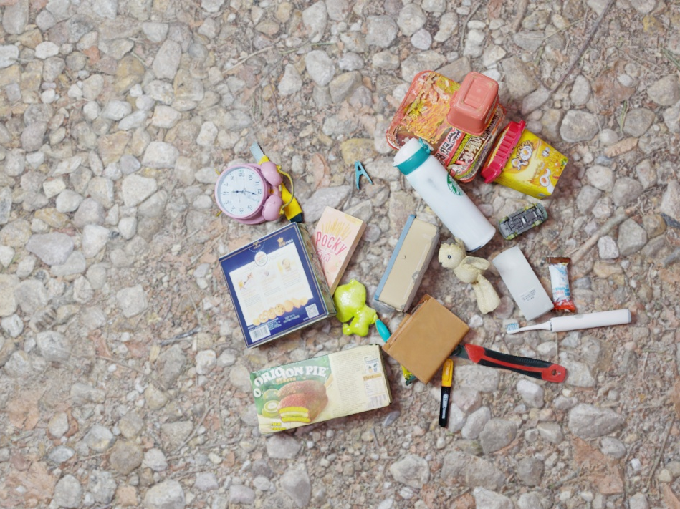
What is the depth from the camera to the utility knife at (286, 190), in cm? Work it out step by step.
Opposite edges: (257, 142), (298, 222)
True size parallel to the image plane ≈ 17.4 cm
Size in pixels = sqrt((298 - 257)^2 + (222 - 142)^2) = 90 px
Focal length ≈ 660 px
Distance = focal length * true size / size in pixels = 660 * 17.4 / 90 = 127.6 cm
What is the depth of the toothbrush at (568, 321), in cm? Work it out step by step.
Opposite edges: (506, 330), (631, 315)
True size parallel to the image plane ≈ 22.8 cm
Size in pixels = sqrt((631 - 506)^2 + (330 - 315)^2) = 126 px
Distance = focal length * true size / size in pixels = 660 * 22.8 / 126 = 119.4 cm
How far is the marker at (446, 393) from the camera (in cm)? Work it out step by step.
Opposite edges: (449, 358), (442, 427)
True size parallel to the image plane ≈ 12.5 cm
Size in pixels = sqrt((449 - 442)^2 + (427 - 358)^2) = 69 px
Distance = focal length * true size / size in pixels = 660 * 12.5 / 69 = 119.6 cm
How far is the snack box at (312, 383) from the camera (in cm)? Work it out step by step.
Opposite edges: (254, 403), (385, 372)
True size parallel to the image plane ≈ 24.2 cm
Size in pixels = sqrt((385 - 254)^2 + (403 - 372)^2) = 135 px
Distance = focal length * true size / size in pixels = 660 * 24.2 / 135 = 118.3 cm
